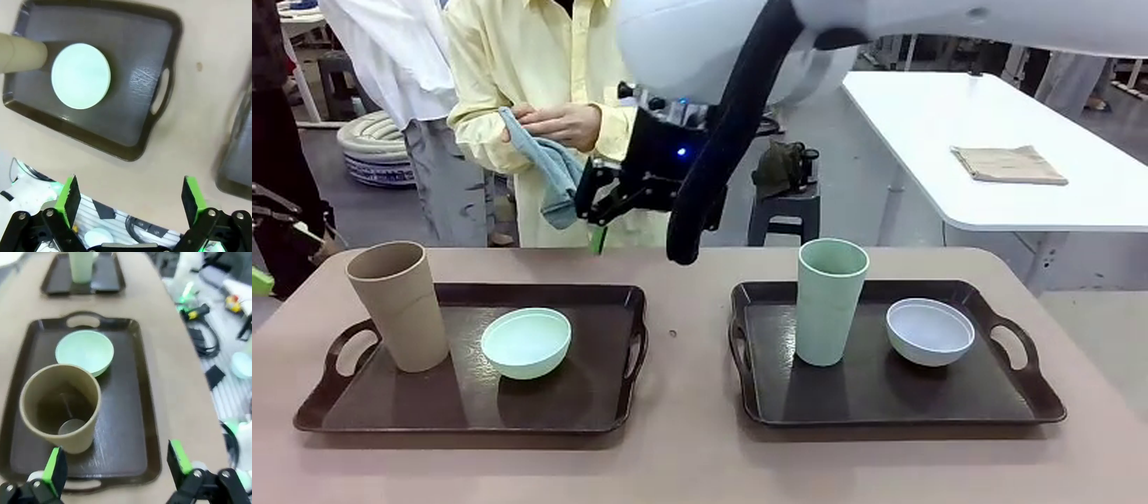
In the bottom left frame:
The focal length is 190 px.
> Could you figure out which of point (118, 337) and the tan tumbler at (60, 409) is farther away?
Point (118, 337).
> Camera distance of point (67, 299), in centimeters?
54.9 centimeters.
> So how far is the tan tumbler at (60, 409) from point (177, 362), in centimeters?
29.6 centimeters.
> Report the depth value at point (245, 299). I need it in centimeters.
91.3 centimeters.
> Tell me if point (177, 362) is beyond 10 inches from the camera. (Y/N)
Y.
